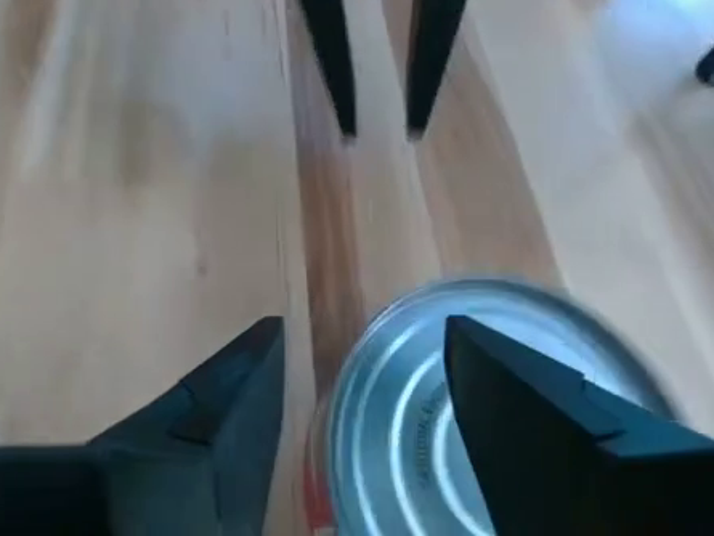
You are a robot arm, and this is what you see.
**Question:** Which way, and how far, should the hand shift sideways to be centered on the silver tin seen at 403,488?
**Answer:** 6mm right

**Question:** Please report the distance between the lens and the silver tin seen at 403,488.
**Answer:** 110mm

